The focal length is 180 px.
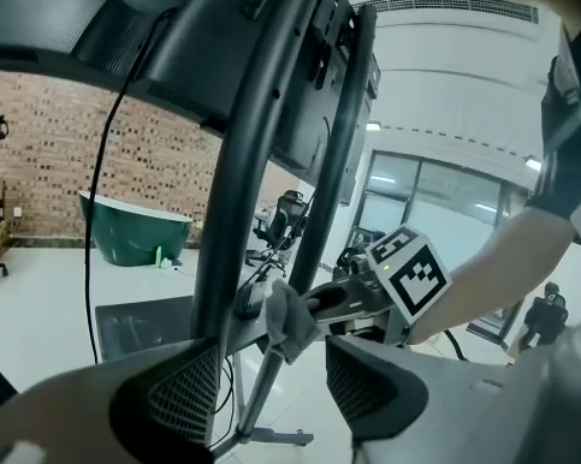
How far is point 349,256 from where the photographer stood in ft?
6.314

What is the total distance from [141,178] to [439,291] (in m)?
2.656

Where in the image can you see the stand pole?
(250, 189)

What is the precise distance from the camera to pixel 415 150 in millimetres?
3096

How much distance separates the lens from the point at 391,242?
18.2cm

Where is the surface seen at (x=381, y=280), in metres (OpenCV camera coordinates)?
(0.082, 0.042, 0.150)

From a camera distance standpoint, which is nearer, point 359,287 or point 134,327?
point 359,287

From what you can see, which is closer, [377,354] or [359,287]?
[377,354]

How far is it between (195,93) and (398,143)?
4083mm

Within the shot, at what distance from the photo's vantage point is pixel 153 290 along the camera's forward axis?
4.157ft

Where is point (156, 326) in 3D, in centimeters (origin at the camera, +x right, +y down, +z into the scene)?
(-25.1, 17.5, 26.3)

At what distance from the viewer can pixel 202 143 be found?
2304 mm

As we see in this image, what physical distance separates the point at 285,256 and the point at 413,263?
3077 mm

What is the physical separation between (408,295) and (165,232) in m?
2.143

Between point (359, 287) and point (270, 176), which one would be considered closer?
point (359, 287)

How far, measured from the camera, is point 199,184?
244.4 centimetres

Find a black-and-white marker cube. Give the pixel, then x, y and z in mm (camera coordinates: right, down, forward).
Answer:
(409,278), at (108, 39, 147)

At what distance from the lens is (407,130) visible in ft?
9.514

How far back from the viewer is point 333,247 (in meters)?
3.761
